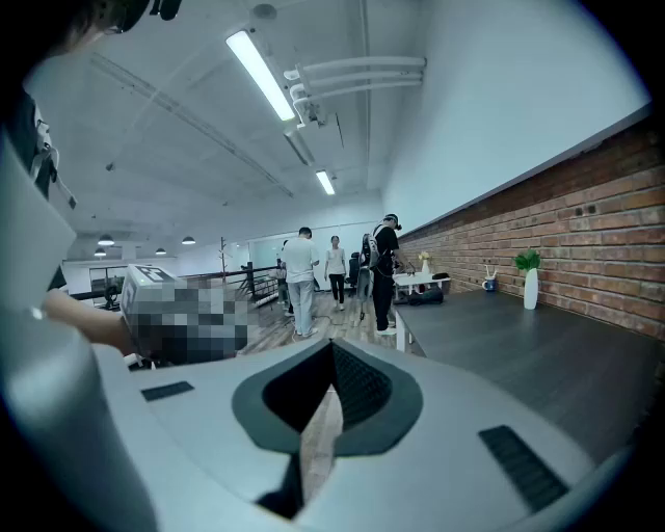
Compute the norm of the vector from point [245, 254] to point [310, 190]. In m, please. My estimate is 2.95 meters.
From point [292, 248], how far is point [223, 188] (m)? The distance is about 3.67 meters.
Point [223, 188] nearer to the lens than point [245, 254]? Yes
How far is point [322, 328] from me, looking through this camera (m)? Roughly 2.49 meters from the viewpoint.
Of the two, point [292, 248] and point [325, 240], which one is farther back? Point [325, 240] is further away.
